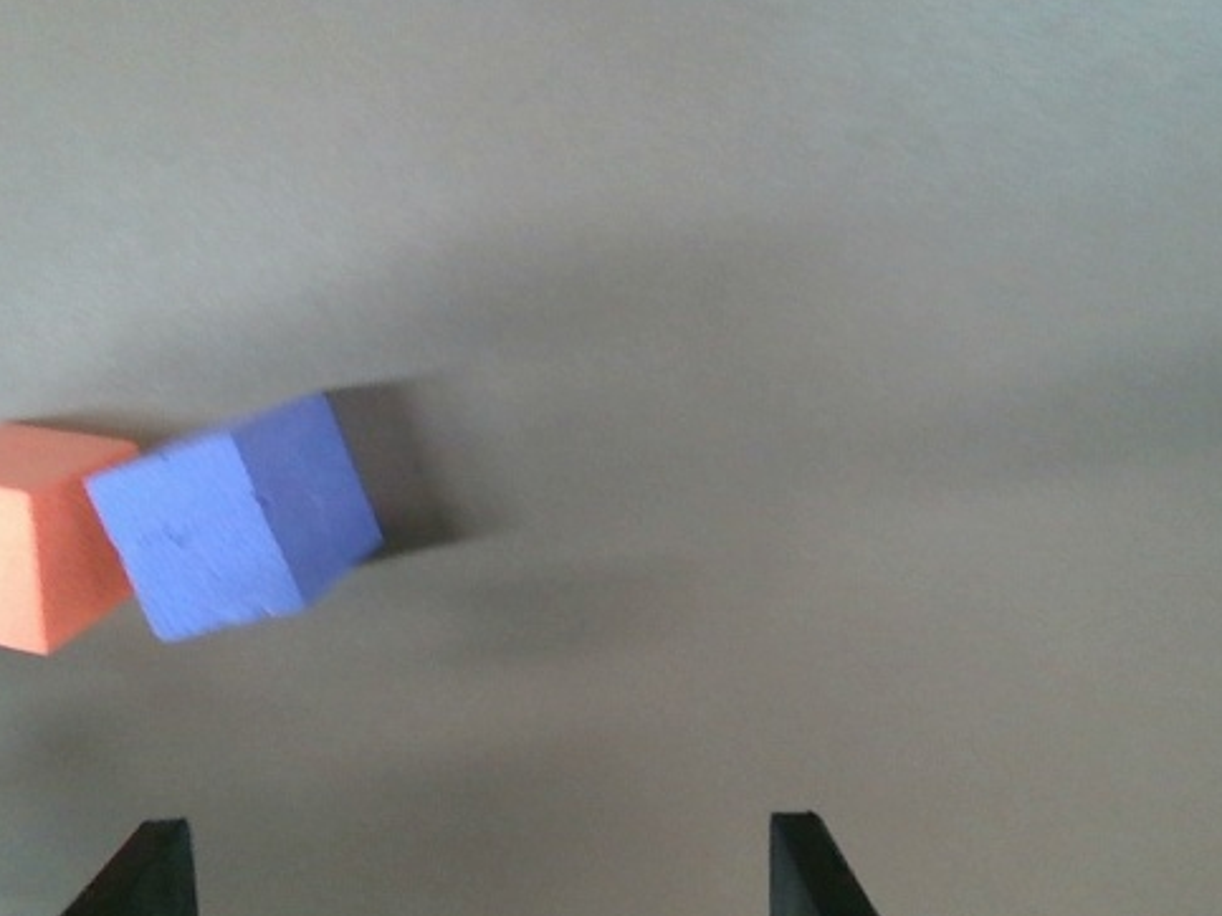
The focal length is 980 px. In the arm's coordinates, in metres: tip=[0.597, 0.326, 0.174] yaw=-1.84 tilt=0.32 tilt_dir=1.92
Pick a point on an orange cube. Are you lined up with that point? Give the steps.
Orange cube: pixel (1, 557)
Going straight down, the gripper lands at: (651, 499)
Offset right in the picture ≈ -0.207 m
Offset up in the picture ≈ -0.016 m
Picture right, in the arm's axes = (cos(yaw), sin(yaw)) = (cos(-1.84), sin(-1.84)) = (-0.266, -0.964)
Picture up, in the arm's axes = (-sin(yaw), cos(yaw)) = (0.964, -0.266)
Move = offset right × picture right + offset up × picture up = -0.207 × (-0.266, -0.964) + (-0.016) × (0.964, -0.266) = (0.040, 0.204) m
New position = tip + move = (0.597, 0.326) + (0.040, 0.204) = (0.637, 0.530) m
Distance to move = √(0.040² + 0.204²) = 0.208 m
Lined up (within 0.02 m)? 0.208 ≥ 0.02, so no
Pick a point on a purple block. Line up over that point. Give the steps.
Purple block: pixel (231, 525)
Going straight down, the gripper lands at: (651, 499)
Offset right in the picture ≈ -0.118 m
Offset up in the picture ≈ 0.004 m
Picture right, in the arm's axes = (cos(yaw), sin(yaw)) = (cos(-1.84), sin(-1.84)) = (-0.266, -0.964)
Picture up, in the arm's axes = (-sin(yaw), cos(yaw)) = (0.964, -0.266)
Move = offset right × picture right + offset up × picture up = -0.118 × (-0.266, -0.964) + 0.004 × (0.964, -0.266) = (0.035, 0.113) m
New position = tip + move = (0.597, 0.326) + (0.035, 0.113) = (0.632, 0.439) m
Distance to move = √(0.035² + 0.113²) = 0.118 m
Already lined up (within 0.02 m)? 0.118 ≥ 0.02, so no
